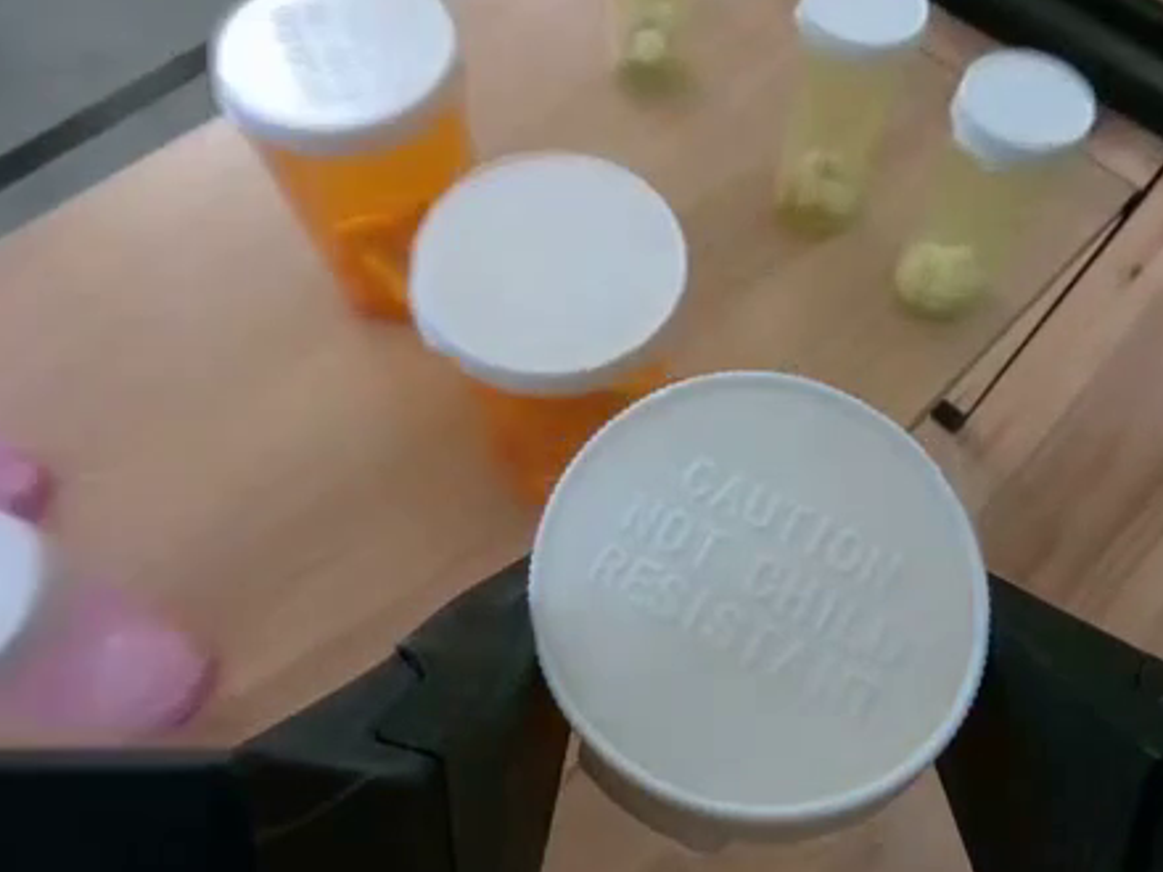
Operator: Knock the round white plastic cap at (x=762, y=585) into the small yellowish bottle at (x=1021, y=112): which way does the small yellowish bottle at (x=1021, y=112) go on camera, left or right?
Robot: right
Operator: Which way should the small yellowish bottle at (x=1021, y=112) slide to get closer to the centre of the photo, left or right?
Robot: left
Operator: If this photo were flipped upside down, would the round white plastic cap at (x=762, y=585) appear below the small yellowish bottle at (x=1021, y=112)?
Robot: no
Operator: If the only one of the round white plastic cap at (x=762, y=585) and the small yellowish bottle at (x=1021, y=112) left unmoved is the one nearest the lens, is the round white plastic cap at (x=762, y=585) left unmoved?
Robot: yes
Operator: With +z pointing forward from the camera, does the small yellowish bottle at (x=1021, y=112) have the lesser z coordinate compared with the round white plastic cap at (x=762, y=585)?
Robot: no
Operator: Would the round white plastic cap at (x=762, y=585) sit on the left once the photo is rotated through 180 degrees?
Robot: yes
